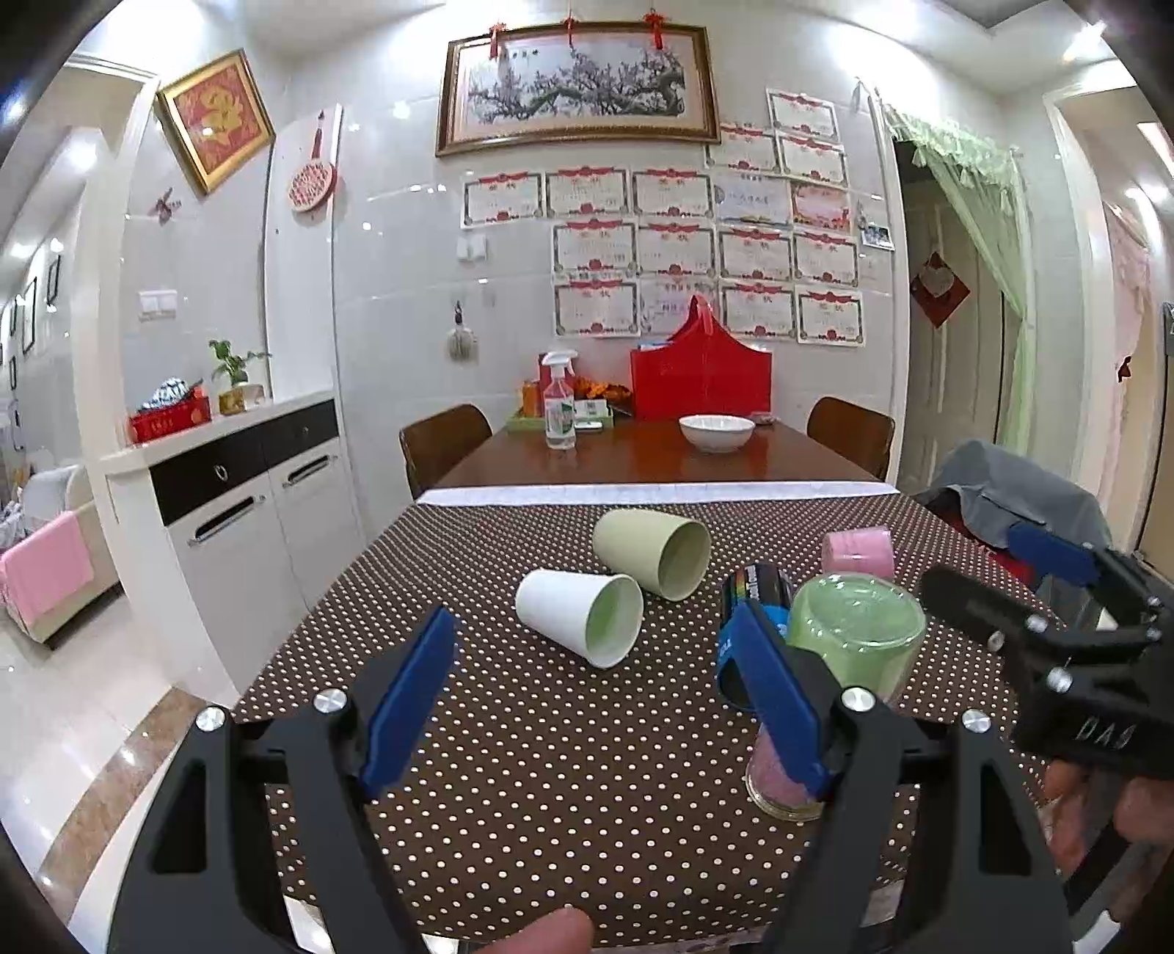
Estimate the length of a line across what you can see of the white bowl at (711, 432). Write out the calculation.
Real size ≈ 14.7 cm
Opposite edges: (682, 432), (751, 435)
Size in pixels = √((751 - 682)² + (435 - 432)²) = 69 px
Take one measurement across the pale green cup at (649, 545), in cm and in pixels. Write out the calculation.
Real size ≈ 12.0 cm
Opposite edges: (598, 521), (705, 571)
Size in pixels = √((705 - 598)² + (571 - 521)²) = 118 px
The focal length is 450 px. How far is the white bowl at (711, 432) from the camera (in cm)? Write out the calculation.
Depth = focal length × real size / size in pixels = 450 × 14.7 / 69 = 95.9 cm
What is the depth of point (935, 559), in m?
0.434
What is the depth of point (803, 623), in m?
0.175
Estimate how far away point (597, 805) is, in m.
0.215
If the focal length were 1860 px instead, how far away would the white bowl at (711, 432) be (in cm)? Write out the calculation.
Depth = focal length × real size / size in pixels = 1860 × 14.7 / 69 = 396.3 cm
